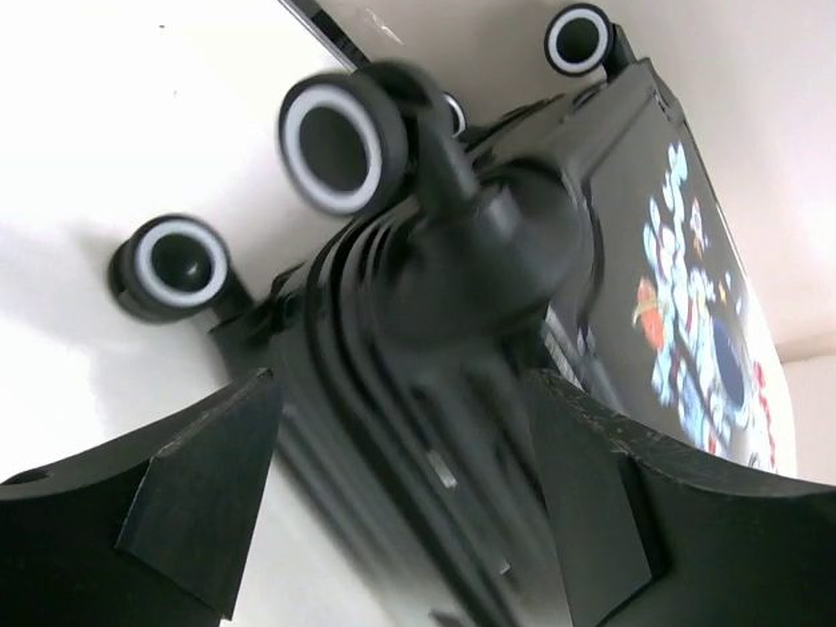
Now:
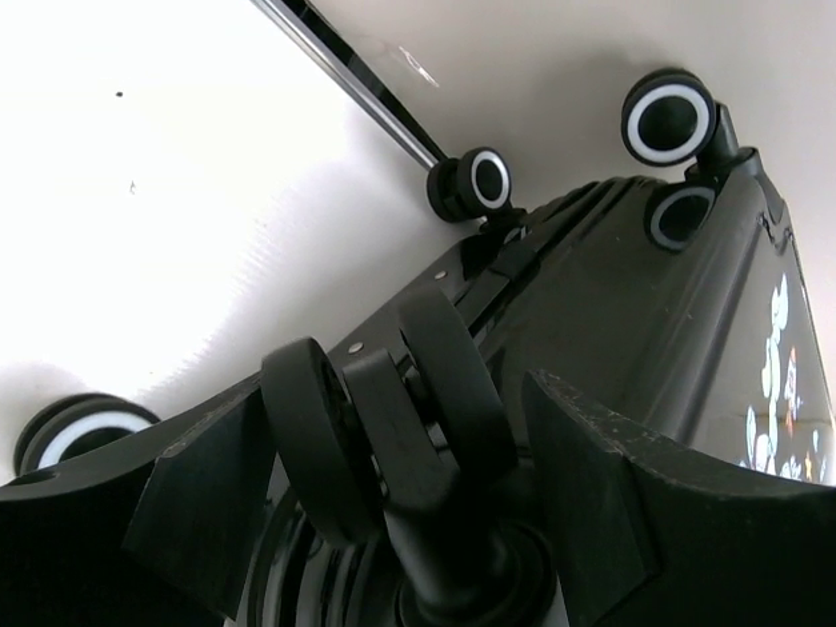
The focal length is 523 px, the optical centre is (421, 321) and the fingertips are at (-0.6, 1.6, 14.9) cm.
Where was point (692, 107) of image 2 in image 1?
[594, 25]
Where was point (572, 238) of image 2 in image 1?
[508, 127]
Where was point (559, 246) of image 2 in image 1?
[499, 132]
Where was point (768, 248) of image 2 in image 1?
[661, 114]
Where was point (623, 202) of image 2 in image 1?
[549, 106]
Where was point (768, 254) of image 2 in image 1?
[661, 117]
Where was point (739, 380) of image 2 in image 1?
[636, 179]
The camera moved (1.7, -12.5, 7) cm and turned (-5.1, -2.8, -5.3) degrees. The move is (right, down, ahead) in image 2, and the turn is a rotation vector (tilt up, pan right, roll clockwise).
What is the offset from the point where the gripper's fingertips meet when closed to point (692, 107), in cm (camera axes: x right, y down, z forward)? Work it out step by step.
Match in image 1: (594, 25)
Lens distortion: small
Without the rotation = (594, 25) rotated by (5.1, 2.8, 5.3) degrees = (665, -26)
Parallax in y = -26 − 107 = -133 px
Pixels from centre = -26 − 321 = -347 px
Depth = (focal length × move down − pixels from centre × move ahead) / parallax = (523 × (-12.5) − (-347) × 7) / (-133) = (-6537.5 − (-2429)) / (-133) = -4108.5 / (-133) = 30.9 cm
Right of the camera ≈ 16.2 cm
Down from the camera ≈ -12.8 cm
From the fingertips = (right, down, depth) − fingertips = (16.2, -12.8, 30.9) − (-0.6, 1.6, 14.9) = (16.8, -14.4, 16.0) cm
If I closed now, would that point be between the fingertips? no
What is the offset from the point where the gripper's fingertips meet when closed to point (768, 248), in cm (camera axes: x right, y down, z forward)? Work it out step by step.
Match in image 1: (661, 114)
Lens distortion: small
Without the rotation = (661, 114) rotated by (5.1, 2.8, 5.3) degrees = (725, 78)
Parallax in y = 78 − 248 = -170 px
Pixels from centre = 78 − 321 = -243 px
Depth = (focal length × move down − pixels from centre × move ahead) / parallax = (523 × (-12.5) − (-243) × 7) / (-170) = (-6537.5 − (-1701)) / (-170) = -4836.5 / (-170) = 28.4 cm
Right of the camera ≈ 19.1 cm
Down from the camera ≈ -4.0 cm
From the fingertips = (right, down, depth) − fingertips = (19.1, -4.0, 28.4) − (-0.6, 1.6, 14.9) = (19.7, -5.6, 13.5) cm
If I closed now, would that point be between the fingertips? no
